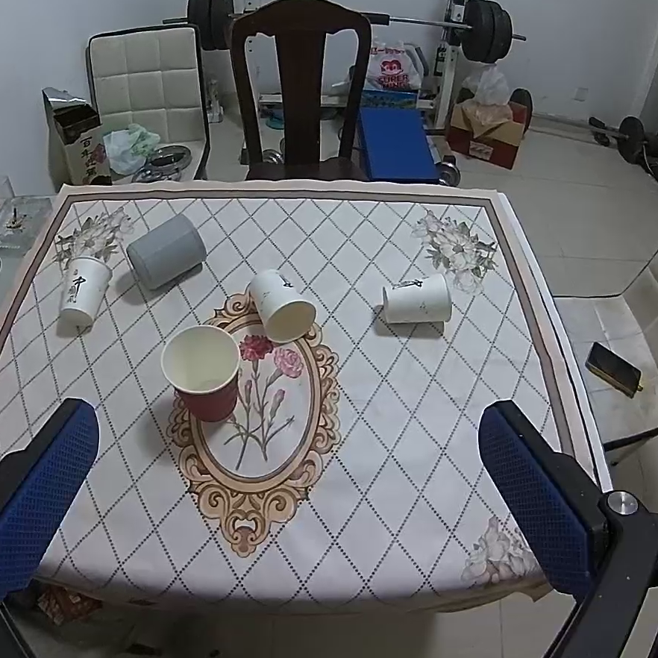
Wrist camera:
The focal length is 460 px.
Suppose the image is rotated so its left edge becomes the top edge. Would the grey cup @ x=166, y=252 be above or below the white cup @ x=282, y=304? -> above
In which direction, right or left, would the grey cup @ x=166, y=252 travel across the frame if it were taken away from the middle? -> left
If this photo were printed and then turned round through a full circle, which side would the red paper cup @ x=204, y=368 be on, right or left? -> left
